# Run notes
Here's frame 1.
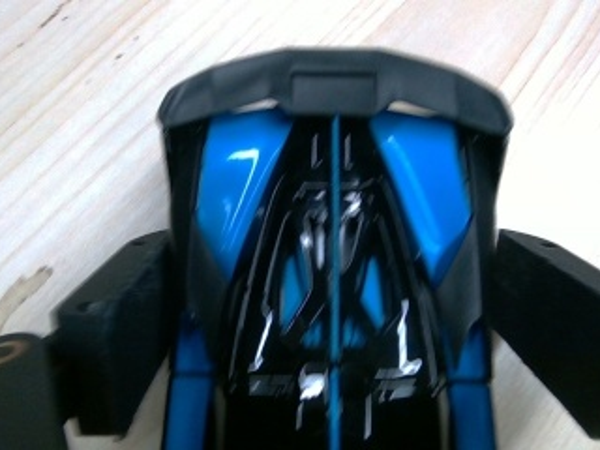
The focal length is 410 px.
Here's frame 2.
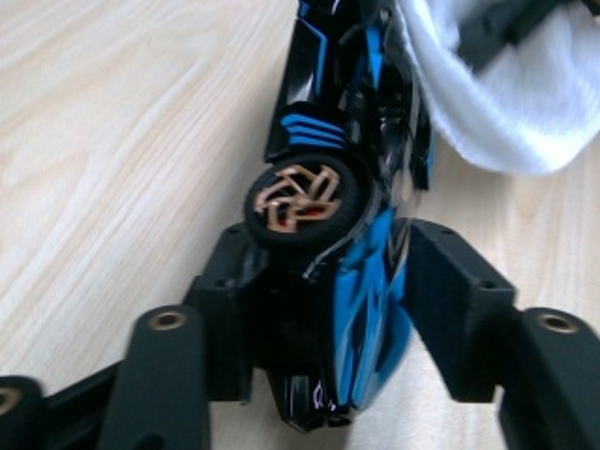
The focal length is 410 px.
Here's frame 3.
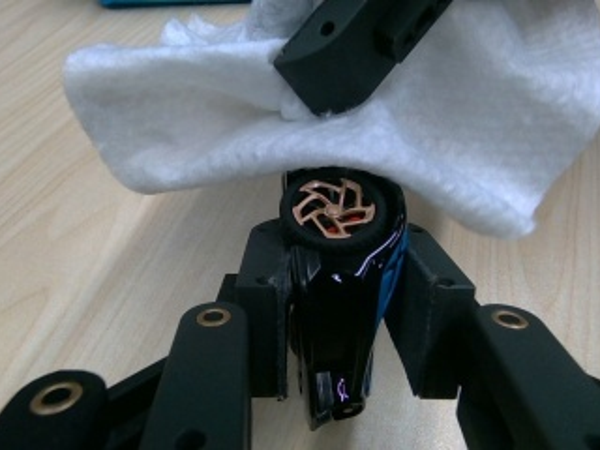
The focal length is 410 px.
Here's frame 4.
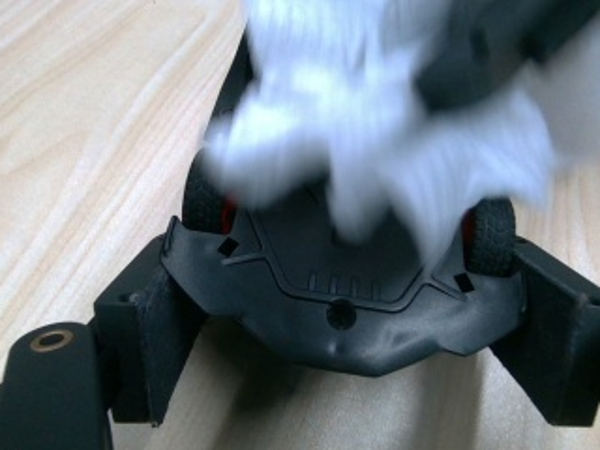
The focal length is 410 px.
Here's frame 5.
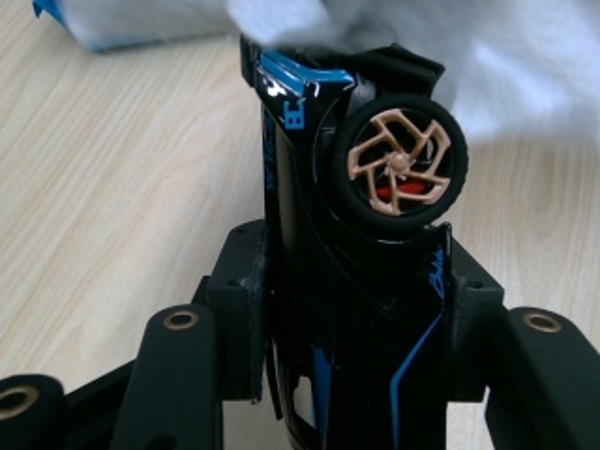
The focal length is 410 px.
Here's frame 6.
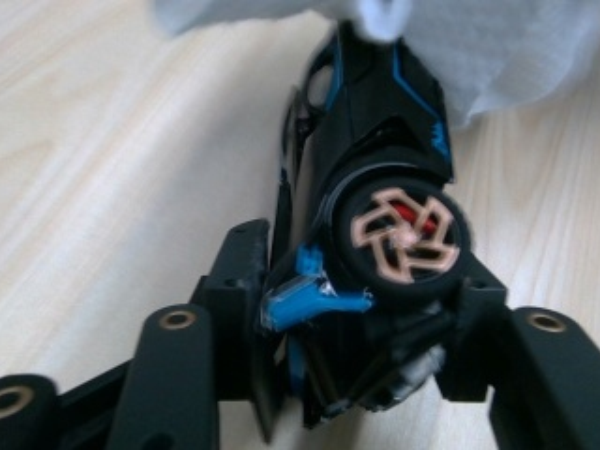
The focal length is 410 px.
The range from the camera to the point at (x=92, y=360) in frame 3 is 5.0 inches.
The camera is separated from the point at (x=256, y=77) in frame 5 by 3.2 inches.
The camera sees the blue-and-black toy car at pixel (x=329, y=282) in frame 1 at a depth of 2.8 inches.
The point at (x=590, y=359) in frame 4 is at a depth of 2.5 inches.
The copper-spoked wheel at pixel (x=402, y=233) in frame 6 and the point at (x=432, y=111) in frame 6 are 1.2 inches apart.
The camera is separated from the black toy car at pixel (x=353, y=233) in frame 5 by 3.1 inches.
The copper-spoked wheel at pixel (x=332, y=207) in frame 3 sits 3.0 inches from the camera.
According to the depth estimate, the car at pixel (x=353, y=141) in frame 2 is 3.5 inches from the camera.
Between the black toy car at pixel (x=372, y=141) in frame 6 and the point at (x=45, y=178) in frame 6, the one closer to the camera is the black toy car at pixel (x=372, y=141) in frame 6.
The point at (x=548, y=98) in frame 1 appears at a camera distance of 4.6 inches.
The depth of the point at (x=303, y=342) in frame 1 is 2.7 inches.
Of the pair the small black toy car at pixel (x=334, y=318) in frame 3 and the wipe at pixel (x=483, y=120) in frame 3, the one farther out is the wipe.
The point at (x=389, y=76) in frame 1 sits 2.8 inches from the camera.
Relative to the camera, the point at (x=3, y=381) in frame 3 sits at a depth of 4.9 inches.
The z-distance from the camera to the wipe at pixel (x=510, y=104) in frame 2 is 5.1 inches.
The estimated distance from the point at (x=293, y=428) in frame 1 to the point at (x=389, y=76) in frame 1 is 2.5 inches.
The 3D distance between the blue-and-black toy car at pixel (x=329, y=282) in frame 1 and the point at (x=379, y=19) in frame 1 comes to 3.6 inches.
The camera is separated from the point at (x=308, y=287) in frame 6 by 2.8 inches.
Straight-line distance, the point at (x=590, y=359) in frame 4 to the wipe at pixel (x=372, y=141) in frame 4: 1.9 inches.
